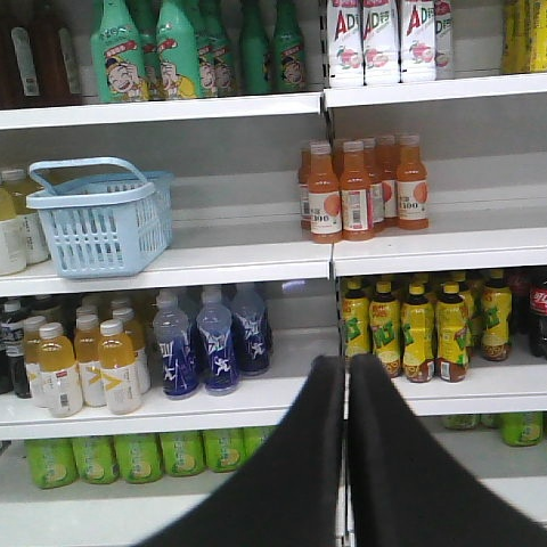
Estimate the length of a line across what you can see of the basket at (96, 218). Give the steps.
True span ≈ 25.4 cm
Edge pixels: (39, 218), (171, 218)
Span in pixels = 171 - 39 = 132 px
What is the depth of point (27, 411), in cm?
115.1
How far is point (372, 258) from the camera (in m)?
1.025
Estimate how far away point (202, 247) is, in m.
1.169
